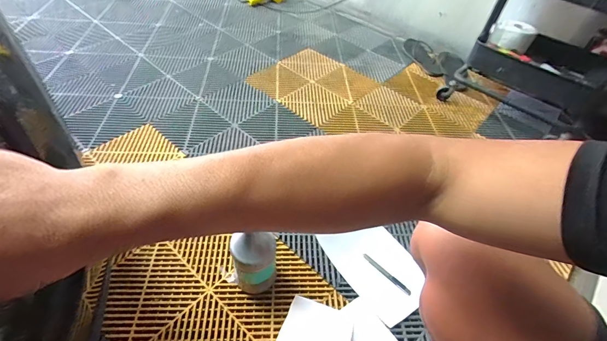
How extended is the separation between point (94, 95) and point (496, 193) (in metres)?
1.302

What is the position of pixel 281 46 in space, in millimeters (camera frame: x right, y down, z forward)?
(-105, -587, 1546)

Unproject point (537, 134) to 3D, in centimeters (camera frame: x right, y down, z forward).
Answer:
(84.2, -13.1, 117.4)

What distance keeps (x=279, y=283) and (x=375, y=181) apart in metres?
0.572

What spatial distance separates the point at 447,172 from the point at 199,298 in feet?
2.094

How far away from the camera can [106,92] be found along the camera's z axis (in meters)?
1.166

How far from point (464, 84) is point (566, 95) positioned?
310mm

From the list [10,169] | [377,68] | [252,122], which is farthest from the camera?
[377,68]

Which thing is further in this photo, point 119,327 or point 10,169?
point 119,327

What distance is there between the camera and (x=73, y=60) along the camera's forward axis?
4.103 feet

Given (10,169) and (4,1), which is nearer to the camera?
(10,169)

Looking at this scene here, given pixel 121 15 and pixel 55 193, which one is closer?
pixel 55 193

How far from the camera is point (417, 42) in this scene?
1514 millimetres

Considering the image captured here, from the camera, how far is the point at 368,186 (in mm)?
241

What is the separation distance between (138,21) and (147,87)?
530 mm

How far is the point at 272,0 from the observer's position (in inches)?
71.71

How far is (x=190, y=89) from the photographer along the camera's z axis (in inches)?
47.78

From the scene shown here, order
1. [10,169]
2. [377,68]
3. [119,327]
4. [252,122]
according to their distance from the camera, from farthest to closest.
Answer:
[377,68]
[252,122]
[119,327]
[10,169]

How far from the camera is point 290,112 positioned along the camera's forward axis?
1.178m

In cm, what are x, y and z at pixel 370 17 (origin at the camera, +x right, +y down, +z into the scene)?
(36.2, -82.6, 176.3)

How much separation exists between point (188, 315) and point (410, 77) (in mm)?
1194

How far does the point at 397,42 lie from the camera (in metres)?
1.599

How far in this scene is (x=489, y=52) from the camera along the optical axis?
106.2 cm
